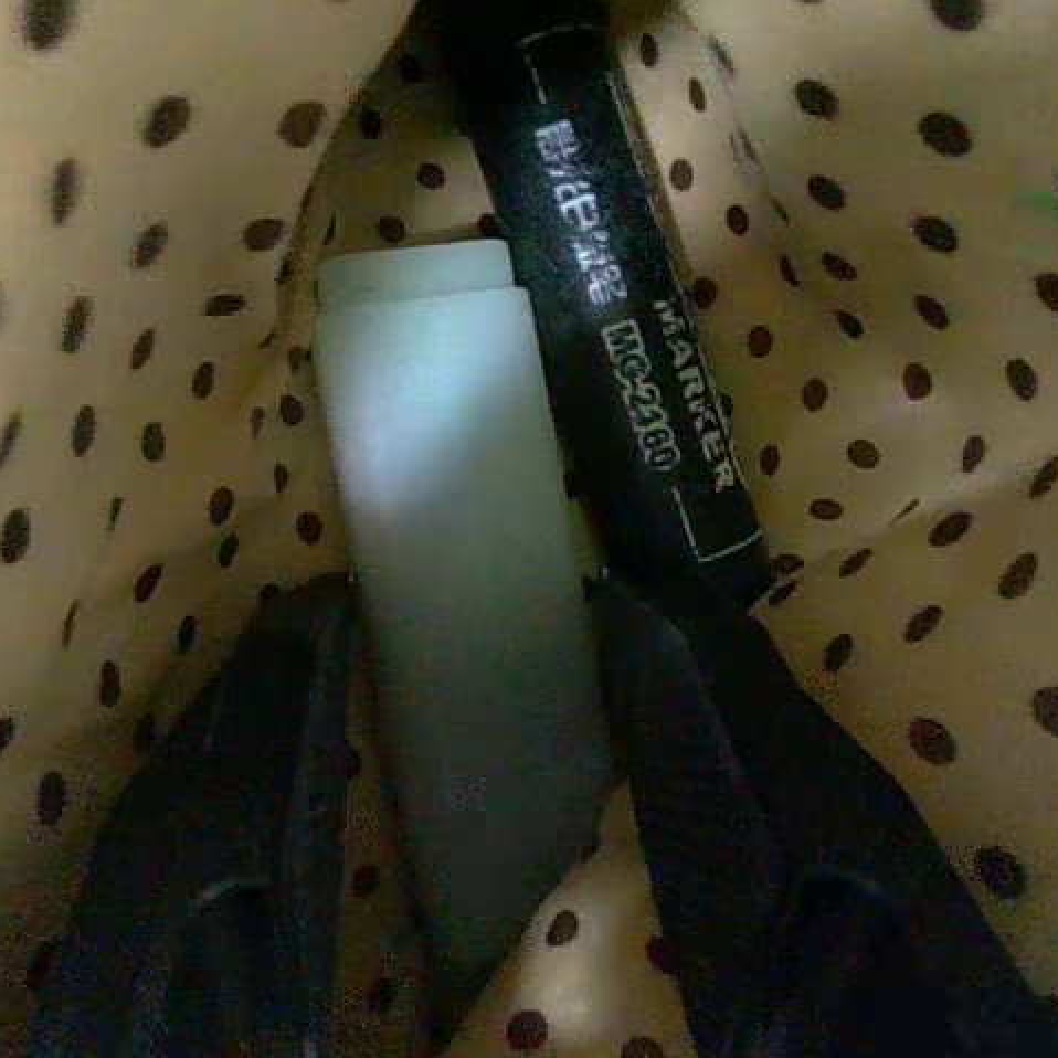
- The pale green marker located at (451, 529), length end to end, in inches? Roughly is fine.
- roughly 3 in
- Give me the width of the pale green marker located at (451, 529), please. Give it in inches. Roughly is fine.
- roughly 1 in
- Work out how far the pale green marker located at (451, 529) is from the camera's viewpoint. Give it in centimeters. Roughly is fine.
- roughly 9 cm
